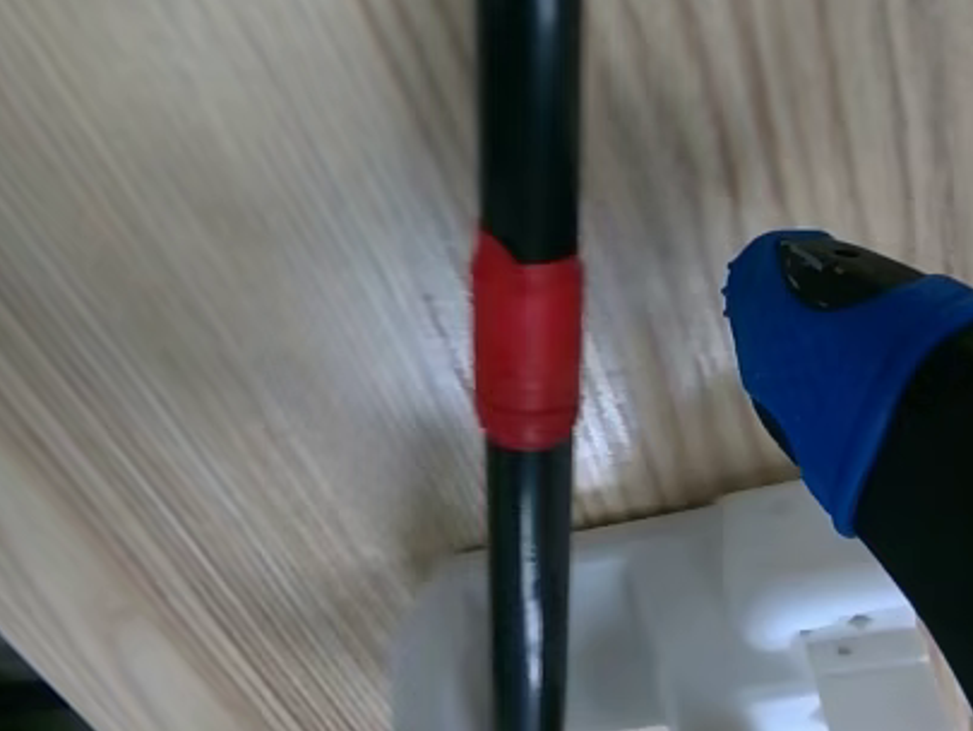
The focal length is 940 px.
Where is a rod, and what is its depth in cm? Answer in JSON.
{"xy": [529, 20], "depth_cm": 9.9}
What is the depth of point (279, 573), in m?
0.18
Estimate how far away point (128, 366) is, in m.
0.16
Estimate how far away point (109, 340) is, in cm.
15.5
